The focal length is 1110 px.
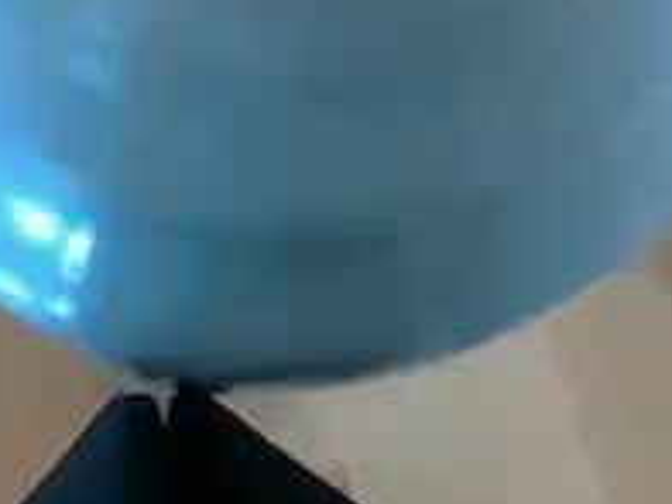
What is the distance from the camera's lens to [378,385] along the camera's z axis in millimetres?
228

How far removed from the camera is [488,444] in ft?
0.75

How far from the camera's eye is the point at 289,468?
88 millimetres

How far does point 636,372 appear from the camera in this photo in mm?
234

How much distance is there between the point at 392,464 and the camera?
0.23m

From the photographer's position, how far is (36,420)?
0.719 feet

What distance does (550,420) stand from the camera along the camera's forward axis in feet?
0.76

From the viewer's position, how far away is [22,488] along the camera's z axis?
0.22 metres
